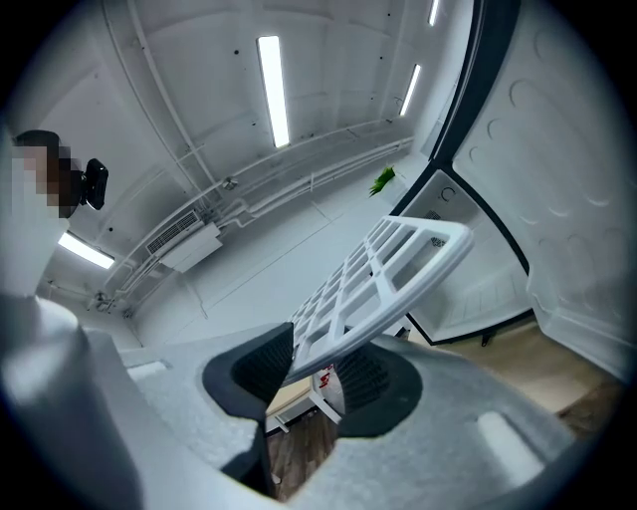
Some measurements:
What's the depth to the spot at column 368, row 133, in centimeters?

323.4 centimeters

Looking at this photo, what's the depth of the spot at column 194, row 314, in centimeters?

193.3 centimeters

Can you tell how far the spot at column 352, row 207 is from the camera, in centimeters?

275.2 centimeters

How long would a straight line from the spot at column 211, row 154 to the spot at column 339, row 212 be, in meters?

2.286 meters

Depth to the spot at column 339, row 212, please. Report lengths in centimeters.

269.1 centimeters

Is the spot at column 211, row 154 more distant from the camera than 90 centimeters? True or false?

true

